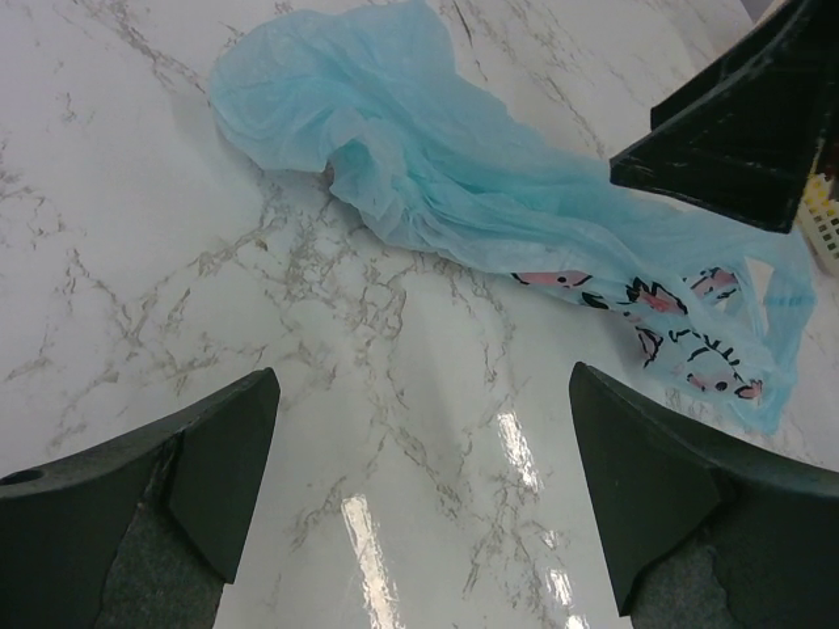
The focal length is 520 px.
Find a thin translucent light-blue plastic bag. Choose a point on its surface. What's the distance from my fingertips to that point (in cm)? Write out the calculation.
Where the fingertips would meet: at (421, 380), depth ~ 14.9 cm
Thin translucent light-blue plastic bag: at (359, 92), depth ~ 26.6 cm
Ahead = object depth - fingertip depth = 26.6 - 14.9 = 11.7 cm
Right of the fingertips ~ -3.3 cm
Down from the fingertips ~ -13.5 cm
Straight-line distance = sqrt(ahead**2 + right**2 + down**2) = sqrt(11.7**2 + (-3.3)**2 + (-13.5)**2) = 18.2 cm
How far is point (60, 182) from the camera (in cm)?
25.0
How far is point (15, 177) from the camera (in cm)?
24.2
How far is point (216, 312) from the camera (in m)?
0.260
